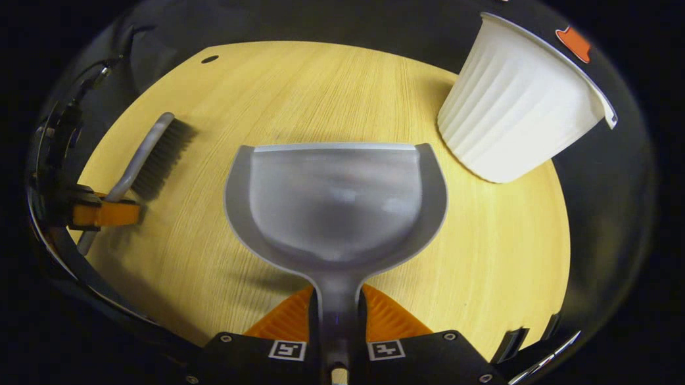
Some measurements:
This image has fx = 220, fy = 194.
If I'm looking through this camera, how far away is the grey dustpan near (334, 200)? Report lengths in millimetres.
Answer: Maybe 168 millimetres.
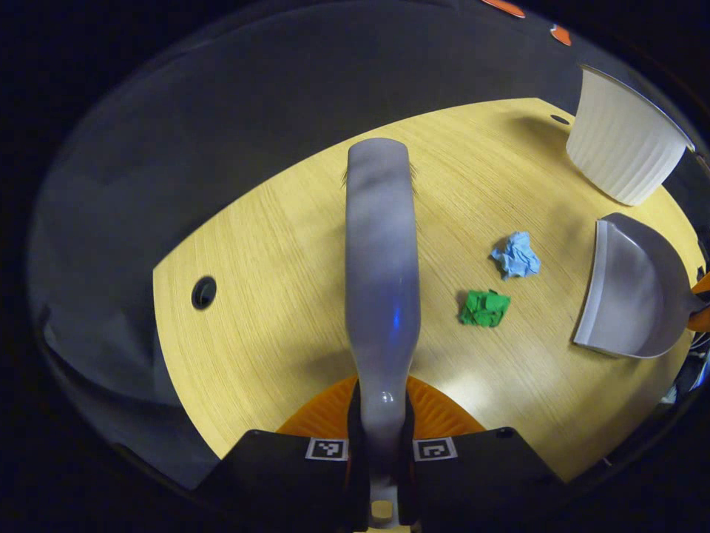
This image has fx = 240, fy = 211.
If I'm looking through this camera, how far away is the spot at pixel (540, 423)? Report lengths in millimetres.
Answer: Maybe 105 millimetres.
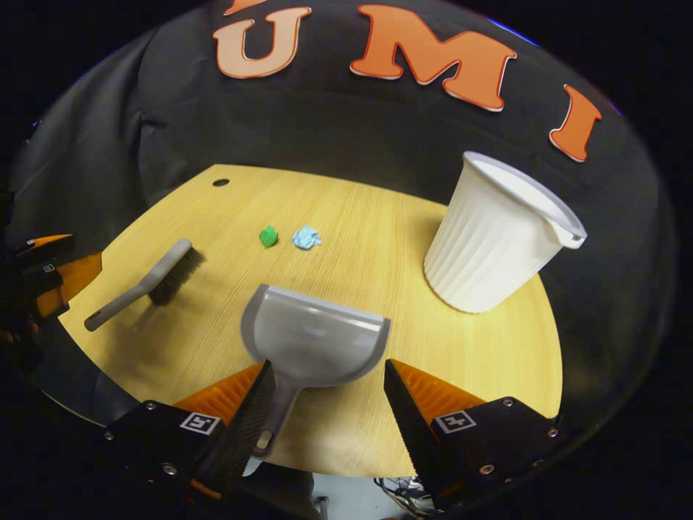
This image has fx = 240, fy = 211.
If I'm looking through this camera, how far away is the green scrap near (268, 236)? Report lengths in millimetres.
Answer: Maybe 395 millimetres.
